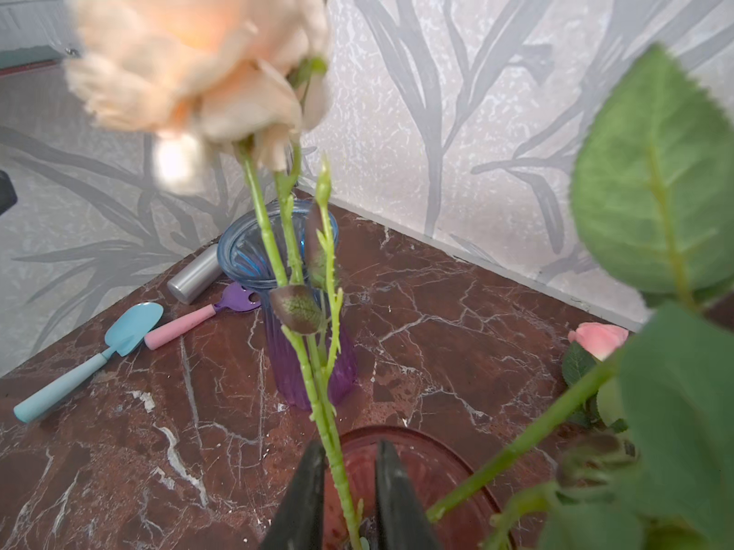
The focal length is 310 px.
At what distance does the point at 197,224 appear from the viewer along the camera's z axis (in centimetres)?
65.2

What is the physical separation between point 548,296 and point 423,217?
243 millimetres

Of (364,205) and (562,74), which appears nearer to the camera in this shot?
(562,74)

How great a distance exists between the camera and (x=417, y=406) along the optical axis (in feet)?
1.24

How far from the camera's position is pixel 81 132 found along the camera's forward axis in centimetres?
45.2

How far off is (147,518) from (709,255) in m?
0.46

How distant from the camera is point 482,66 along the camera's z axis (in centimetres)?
41.2

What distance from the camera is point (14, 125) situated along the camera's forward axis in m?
0.40

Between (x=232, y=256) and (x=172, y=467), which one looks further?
(x=172, y=467)

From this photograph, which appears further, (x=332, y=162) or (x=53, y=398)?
(x=332, y=162)

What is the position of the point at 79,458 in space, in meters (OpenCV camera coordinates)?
(-0.349, 0.207, 0.349)

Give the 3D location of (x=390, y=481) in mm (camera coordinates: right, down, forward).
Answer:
(5, 47, 75)

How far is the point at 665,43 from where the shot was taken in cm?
31.4

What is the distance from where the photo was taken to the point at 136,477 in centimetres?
33.4

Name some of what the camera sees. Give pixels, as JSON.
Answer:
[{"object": "peach peony stem", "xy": [319, 404]}]

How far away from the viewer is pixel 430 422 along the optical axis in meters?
0.36

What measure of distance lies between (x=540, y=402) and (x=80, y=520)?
52.4cm

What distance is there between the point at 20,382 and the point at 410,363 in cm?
56.9
